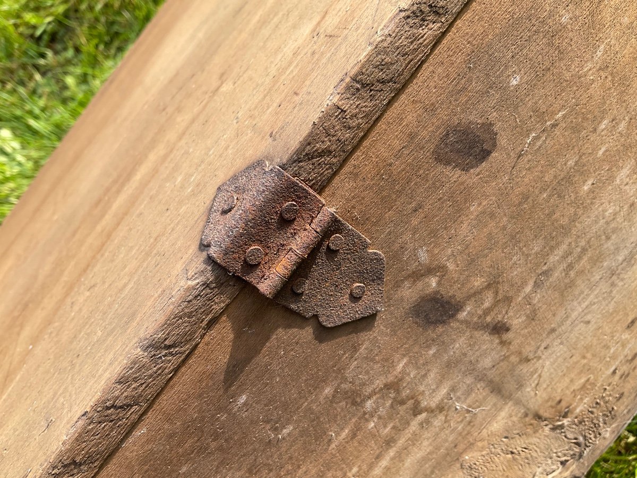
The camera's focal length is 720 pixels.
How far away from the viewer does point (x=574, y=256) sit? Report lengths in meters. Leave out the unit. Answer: 0.293
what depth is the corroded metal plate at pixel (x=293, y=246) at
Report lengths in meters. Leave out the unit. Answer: 0.248
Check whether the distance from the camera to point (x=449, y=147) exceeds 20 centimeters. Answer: Yep.
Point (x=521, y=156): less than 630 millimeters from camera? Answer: Yep.
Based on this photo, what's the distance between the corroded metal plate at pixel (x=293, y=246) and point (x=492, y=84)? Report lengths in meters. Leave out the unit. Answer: 0.095
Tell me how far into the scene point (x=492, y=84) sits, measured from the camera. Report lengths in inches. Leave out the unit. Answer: 10.3
